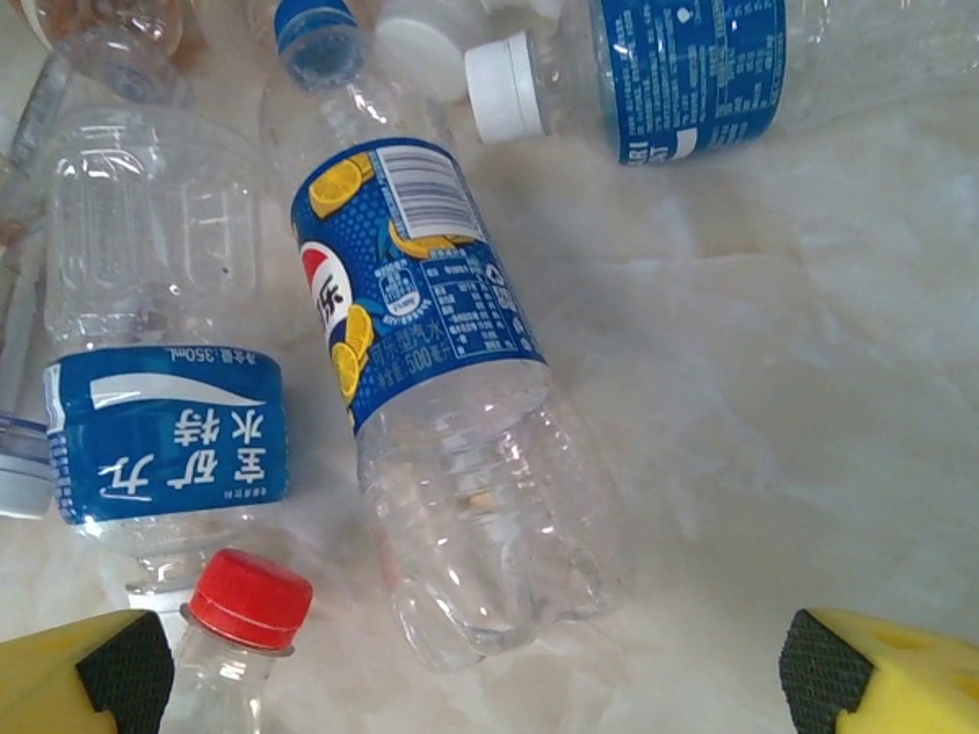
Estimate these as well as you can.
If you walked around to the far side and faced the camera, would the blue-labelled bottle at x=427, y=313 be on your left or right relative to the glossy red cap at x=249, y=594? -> left
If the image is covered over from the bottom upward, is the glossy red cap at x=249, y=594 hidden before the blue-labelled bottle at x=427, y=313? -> yes
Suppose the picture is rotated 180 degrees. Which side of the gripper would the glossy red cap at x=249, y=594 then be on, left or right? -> right
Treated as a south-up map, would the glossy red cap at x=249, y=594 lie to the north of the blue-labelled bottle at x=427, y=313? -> yes
